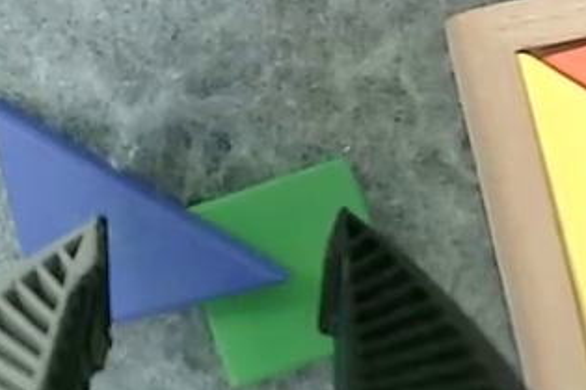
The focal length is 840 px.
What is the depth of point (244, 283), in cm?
15.2
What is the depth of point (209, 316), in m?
0.162
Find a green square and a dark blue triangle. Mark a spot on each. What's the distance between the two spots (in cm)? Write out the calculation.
Green square: pixel (265, 327), depth ~ 16.0 cm
Dark blue triangle: pixel (173, 260), depth ~ 15.2 cm
Offset in the image plane ~ 2.2 cm
Depth offset = 16.0 - 15.2 = 0.8 cm
Straight-line distance = sqrt(offset in the image plane**2 + depth offset**2) = sqrt(2.2**2 + 0.8**2) = 2.3 cm
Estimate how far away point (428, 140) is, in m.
0.174
